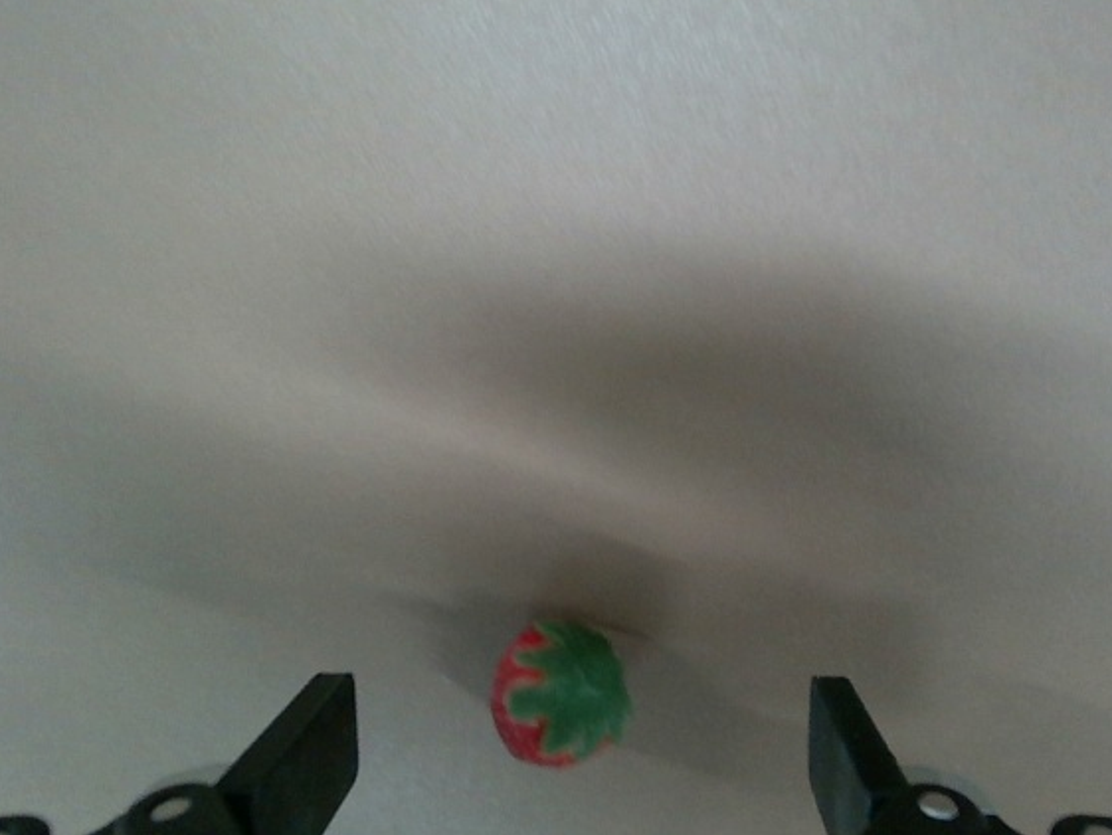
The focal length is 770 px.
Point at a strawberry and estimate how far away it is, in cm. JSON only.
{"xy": [562, 693], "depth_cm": 16.6}
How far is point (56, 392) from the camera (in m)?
0.176
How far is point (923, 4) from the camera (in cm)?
14.2
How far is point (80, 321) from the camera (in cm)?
17.1
